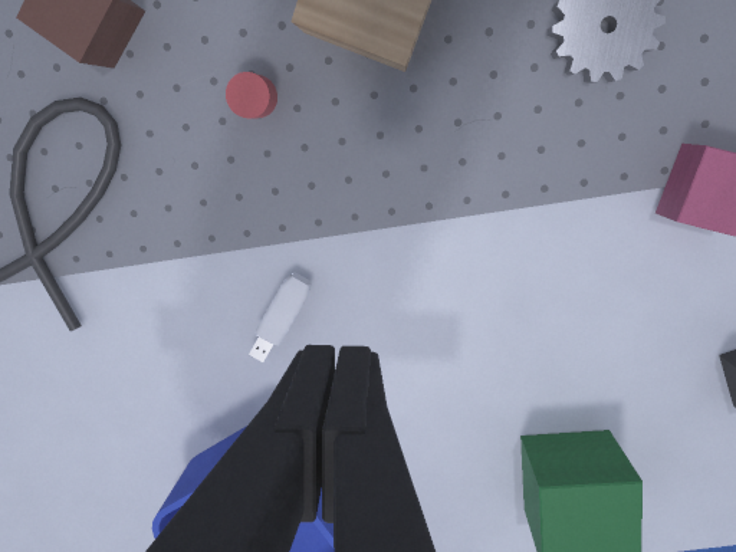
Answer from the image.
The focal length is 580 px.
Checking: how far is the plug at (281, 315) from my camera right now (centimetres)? 27.5 cm.
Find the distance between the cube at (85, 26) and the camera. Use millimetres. 227 mm.
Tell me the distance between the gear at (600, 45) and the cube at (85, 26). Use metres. 0.205 m.
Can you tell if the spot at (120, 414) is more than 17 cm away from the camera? Yes.
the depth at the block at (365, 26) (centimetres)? 21.7 cm.
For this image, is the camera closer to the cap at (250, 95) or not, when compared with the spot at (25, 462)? Yes.
